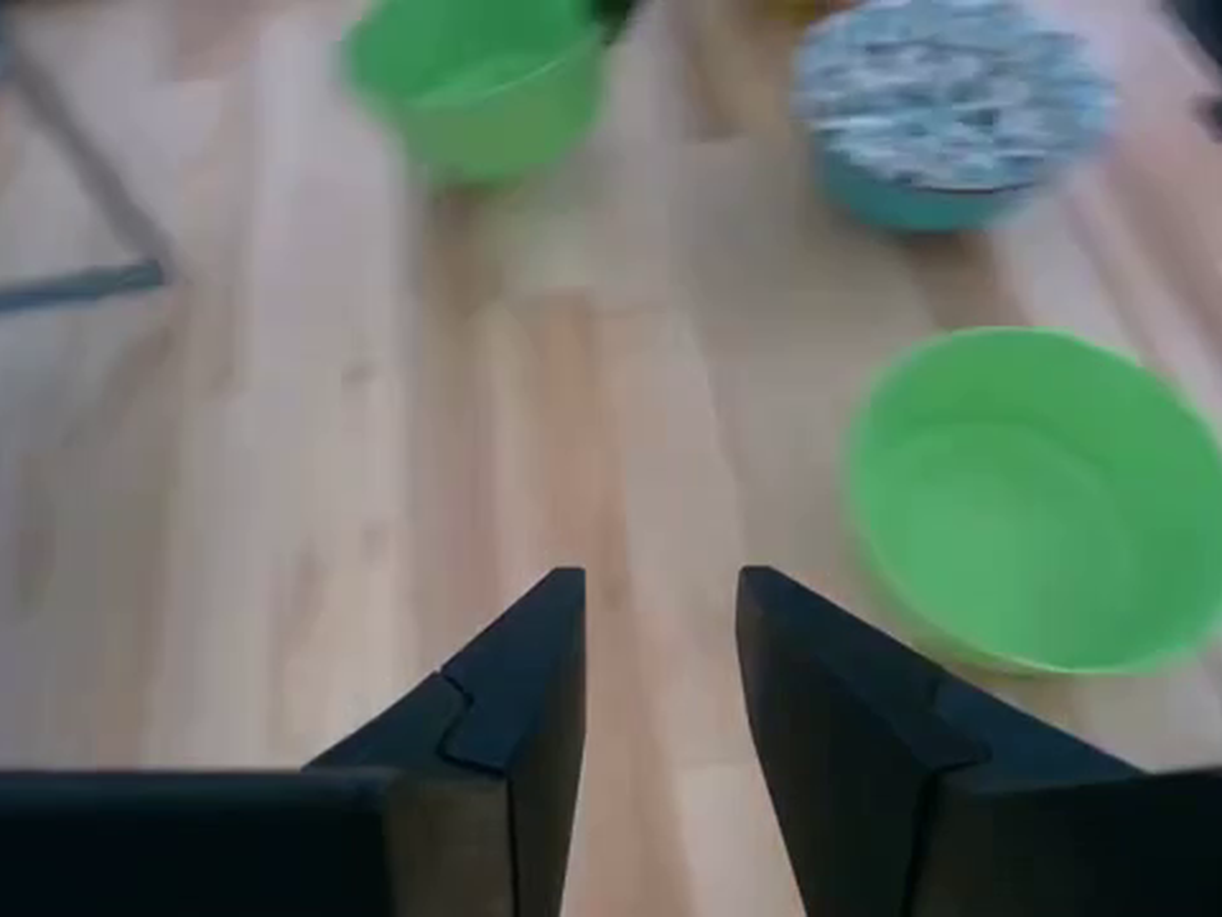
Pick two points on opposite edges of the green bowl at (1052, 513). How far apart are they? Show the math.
Real span ≈ 11.2 cm
Opposite edges: (1050, 332), (1050, 671)
Span in the image = 671 − 332 = 339 px
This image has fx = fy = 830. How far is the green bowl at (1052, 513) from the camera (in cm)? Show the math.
Depth = focal length × real span / span in the image = 830 × 11.2 / 339 = 27.4 cm
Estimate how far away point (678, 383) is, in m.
0.33
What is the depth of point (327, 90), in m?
0.43
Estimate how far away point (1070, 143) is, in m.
0.31
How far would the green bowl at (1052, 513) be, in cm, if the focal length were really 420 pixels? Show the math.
Depth = focal length × real span / span in the image = 420 × 11.2 / 339 = 13.9 cm
